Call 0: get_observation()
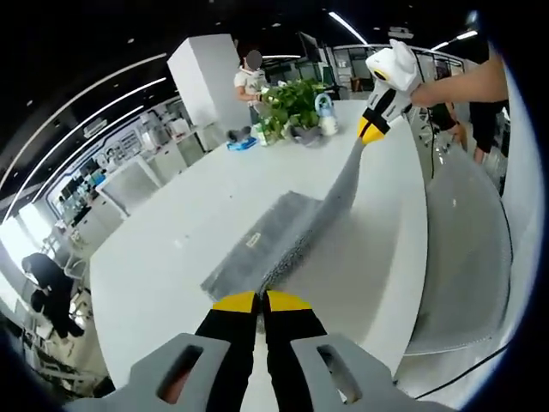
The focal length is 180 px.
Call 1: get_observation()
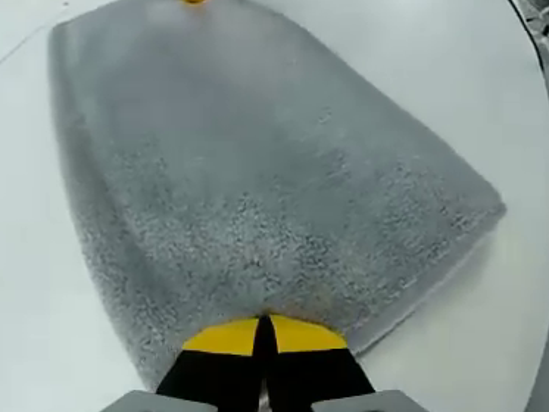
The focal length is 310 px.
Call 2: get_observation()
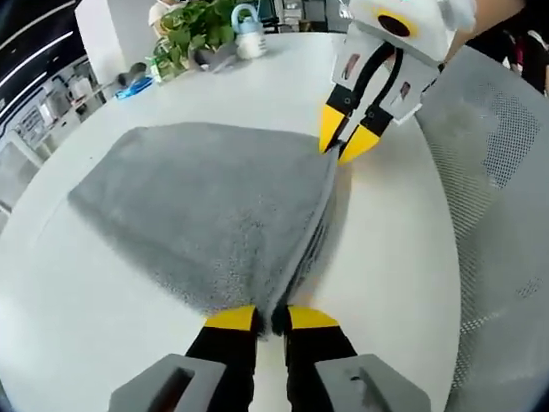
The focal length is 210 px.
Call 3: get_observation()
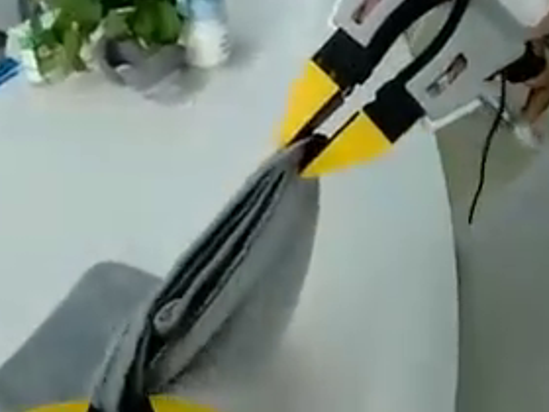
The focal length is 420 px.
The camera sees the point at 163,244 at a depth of 0.409m.
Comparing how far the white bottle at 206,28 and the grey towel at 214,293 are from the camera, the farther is the white bottle.
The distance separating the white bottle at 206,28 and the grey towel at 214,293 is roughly 0.661m.
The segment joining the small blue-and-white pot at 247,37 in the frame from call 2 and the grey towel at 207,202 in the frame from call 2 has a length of 0.627m.
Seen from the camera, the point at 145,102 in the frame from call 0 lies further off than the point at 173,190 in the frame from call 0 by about 3.857m.
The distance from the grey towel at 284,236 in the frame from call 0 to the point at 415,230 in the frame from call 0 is 0.304m.
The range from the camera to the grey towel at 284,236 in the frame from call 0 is 0.400m.
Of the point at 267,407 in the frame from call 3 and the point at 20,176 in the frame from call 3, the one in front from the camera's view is the point at 267,407 in the frame from call 3.
